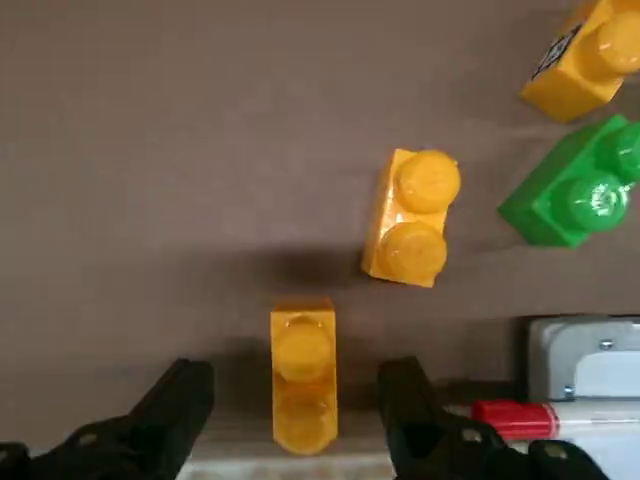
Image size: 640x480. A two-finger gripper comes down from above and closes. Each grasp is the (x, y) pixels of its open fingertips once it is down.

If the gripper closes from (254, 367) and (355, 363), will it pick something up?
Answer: Yes

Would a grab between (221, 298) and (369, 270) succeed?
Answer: No

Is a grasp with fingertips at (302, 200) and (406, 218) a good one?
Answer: No

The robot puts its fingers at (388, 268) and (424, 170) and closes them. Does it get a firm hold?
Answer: No

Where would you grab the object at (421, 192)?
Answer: [[355, 209], [457, 229]]

